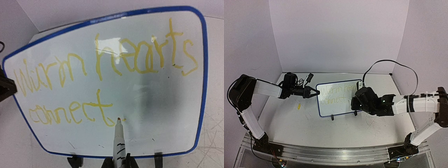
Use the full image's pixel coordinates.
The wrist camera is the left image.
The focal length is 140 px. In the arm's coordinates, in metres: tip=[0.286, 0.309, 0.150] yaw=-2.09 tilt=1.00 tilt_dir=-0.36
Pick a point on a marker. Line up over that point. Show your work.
Marker: pixel (118, 137)
Going straight down, the gripper lands at: (121, 162)
Error right in the image: about -0.004 m
Error up in the image: about 0.021 m
Image right, in the arm's axes = (cos(yaw), sin(yaw)) = (cos(-2.09), sin(-2.09)) = (-0.496, -0.868)
Image up, in the arm's axes = (-sin(yaw), cos(yaw)) = (0.868, -0.496)
Move = error right * image right + error up * image up = -0.004 * (-0.496, -0.868) + 0.021 * (0.868, -0.496) = (0.020, -0.007) m
New position = tip + move = (0.286, 0.309) + (0.020, -0.007) = (0.306, 0.302) m
Distance to move = sqrt(0.020^2 + (-0.007)^2) = 0.021 m
Already lined up (within 0.02 m)? 0.021 >= 0.02, so no
